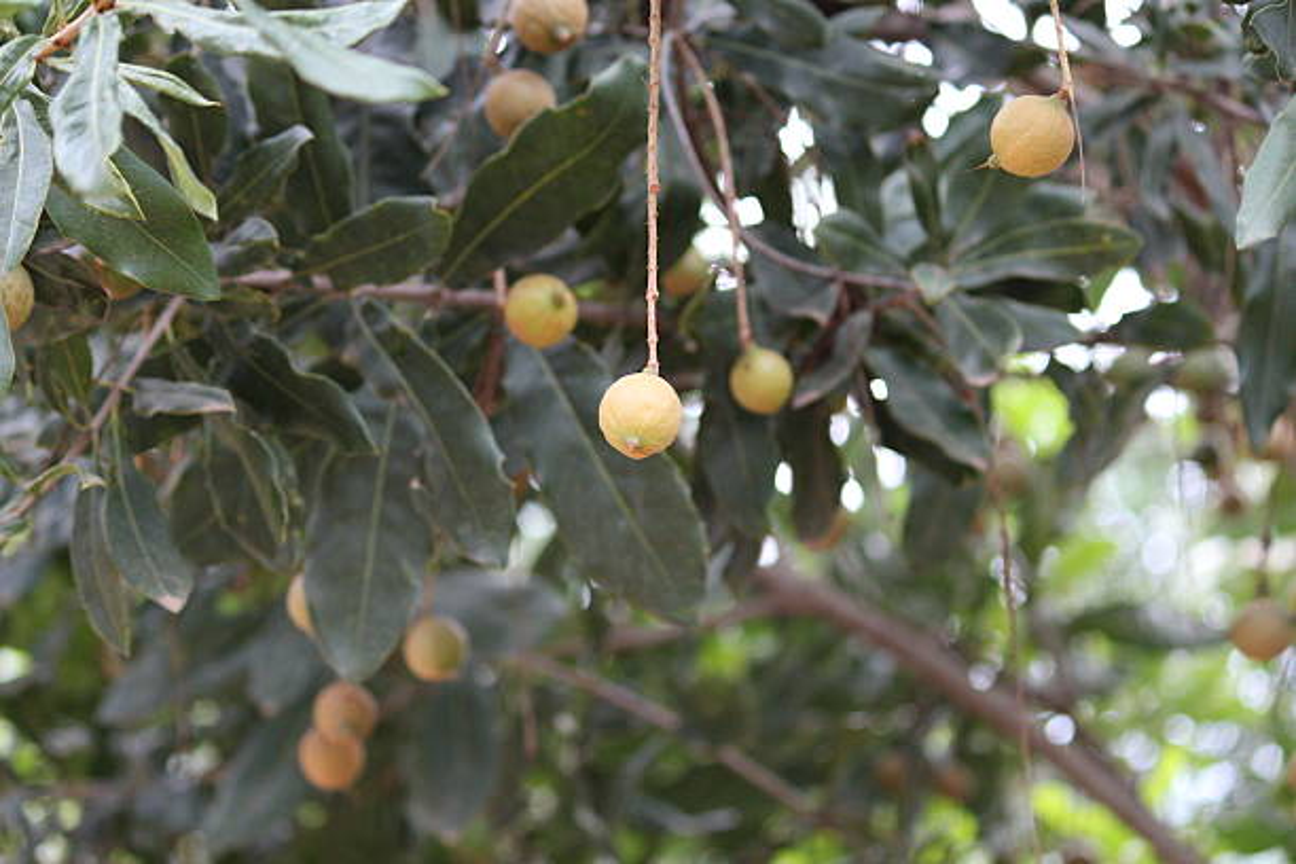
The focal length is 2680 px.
(1) distance camera the yellow-brown nut husk at (x=640, y=414)
A: 799 mm
B: 1230 mm
Solution: A
(2) Looking at this photo, what's the depth of the green leaf at (x=606, y=486)?
A: 1022 mm
B: 1494 mm
Solution: A
(3) In this image, which is closer: the spot at pixel (x=918, y=547) or the spot at pixel (x=248, y=422)?
A: the spot at pixel (x=248, y=422)
B: the spot at pixel (x=918, y=547)
Solution: A
(4) What distance is the spot at pixel (x=718, y=299) from the camera at?
A: 682 mm
B: 1055 mm
C: 2524 mm
D: 1632 mm
Solution: B
(5) Range to the spot at pixel (x=1170, y=5)?
A: 2525 mm
B: 1172 mm
C: 11722 mm
D: 5441 mm
Solution: B
(6) Tell me the distance between the yellow-brown nut husk at (x=640, y=414) and the spot at pixel (x=718, y=299).
A: 376 mm
B: 263 mm
C: 183 mm
Solution: B
